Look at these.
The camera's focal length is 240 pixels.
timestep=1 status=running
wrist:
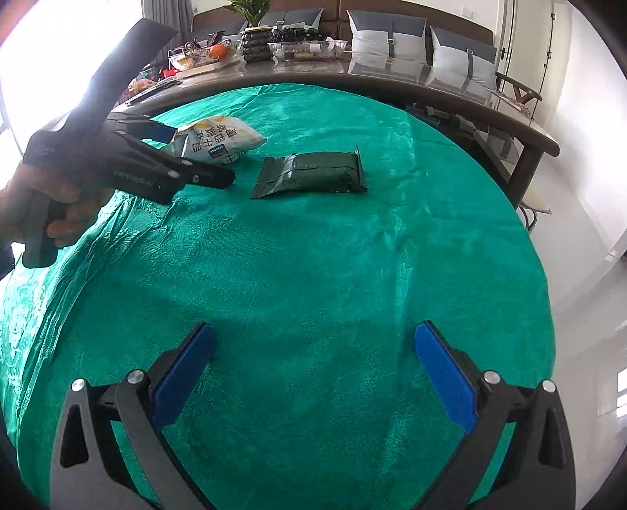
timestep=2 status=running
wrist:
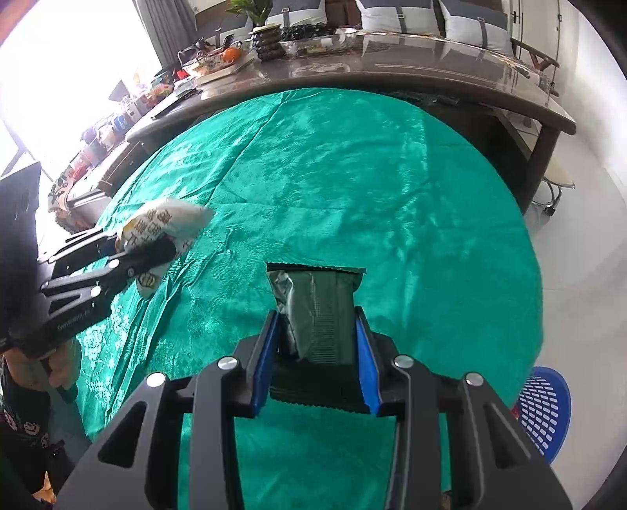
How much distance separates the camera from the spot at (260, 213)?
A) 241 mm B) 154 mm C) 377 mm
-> A
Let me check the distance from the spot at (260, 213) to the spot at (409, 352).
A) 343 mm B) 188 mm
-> B
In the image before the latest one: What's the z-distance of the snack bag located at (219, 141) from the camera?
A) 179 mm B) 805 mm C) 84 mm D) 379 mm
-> A
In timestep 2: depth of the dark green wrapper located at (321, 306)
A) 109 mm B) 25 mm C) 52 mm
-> A
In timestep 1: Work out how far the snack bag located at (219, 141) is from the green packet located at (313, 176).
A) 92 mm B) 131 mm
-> A
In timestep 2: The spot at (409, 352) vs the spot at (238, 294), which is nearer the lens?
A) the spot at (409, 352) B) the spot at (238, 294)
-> A
